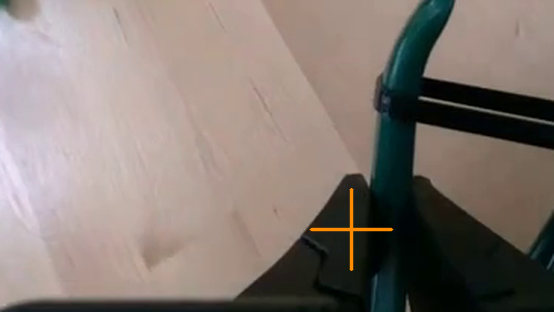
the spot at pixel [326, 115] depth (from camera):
16.3 cm.
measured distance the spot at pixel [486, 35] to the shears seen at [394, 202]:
7.3 cm.
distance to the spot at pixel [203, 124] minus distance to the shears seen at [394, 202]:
9.5 cm.
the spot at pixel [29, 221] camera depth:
23.6 cm.
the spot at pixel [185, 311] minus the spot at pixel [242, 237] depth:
-14.1 cm.
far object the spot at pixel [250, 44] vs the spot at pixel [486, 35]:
The spot at pixel [250, 44].
